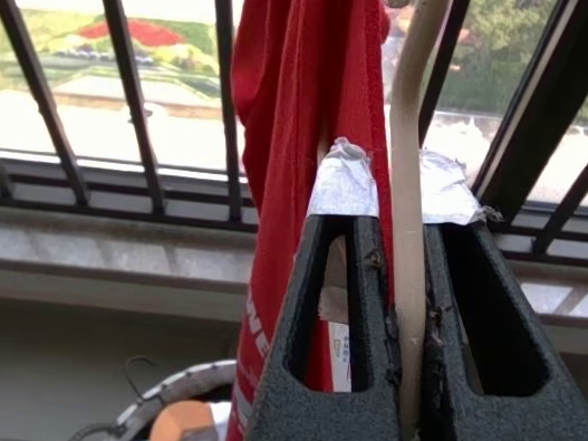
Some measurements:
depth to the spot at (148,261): 1.22 m.
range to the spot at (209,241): 1.23 m.
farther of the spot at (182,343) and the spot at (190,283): The spot at (182,343).
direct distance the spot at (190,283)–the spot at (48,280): 0.29 m.
